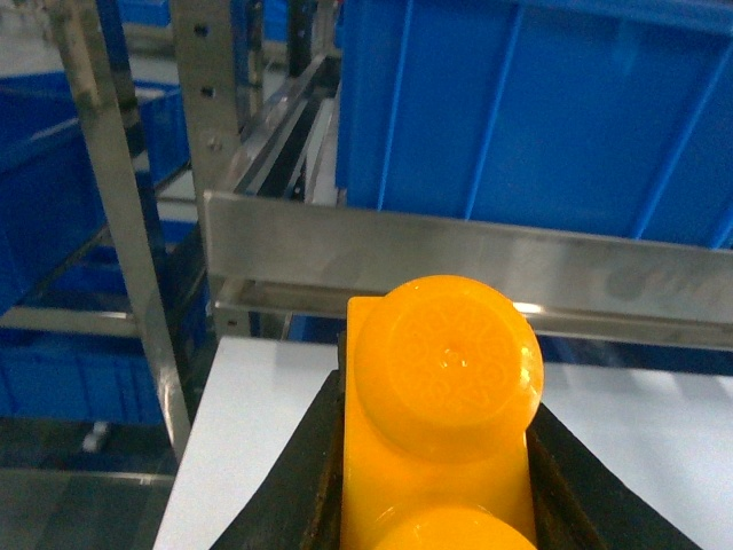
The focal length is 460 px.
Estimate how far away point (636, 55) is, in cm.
28.3
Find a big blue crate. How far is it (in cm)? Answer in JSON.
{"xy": [578, 115], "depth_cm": 30.4}
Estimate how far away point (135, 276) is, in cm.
50.5
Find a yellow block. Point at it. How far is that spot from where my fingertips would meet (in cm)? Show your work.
Where the fingertips would meet: at (416, 388), depth ≈ 10.0 cm
Yellow block: at (443, 360), depth ≈ 6.8 cm
Forward = object depth − fingertip depth = 6.8 − 10.0 = -3.2 cm
Right of the fingertips ≈ 0.1 cm
Down from the fingertips ≈ -1.1 cm
Total distance = √(forward² + right² + down²) = √((-3.2)² + 0.1² + (-1.1)²) = 3.4 cm
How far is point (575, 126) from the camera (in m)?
0.31
